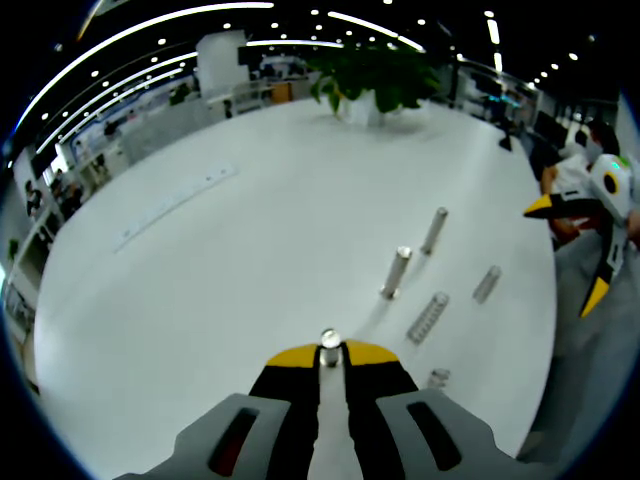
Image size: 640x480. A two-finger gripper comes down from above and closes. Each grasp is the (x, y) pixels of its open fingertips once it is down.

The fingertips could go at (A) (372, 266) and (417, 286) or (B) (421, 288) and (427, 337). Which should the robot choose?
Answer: A

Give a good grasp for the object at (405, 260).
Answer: [[393, 256], [397, 298]]

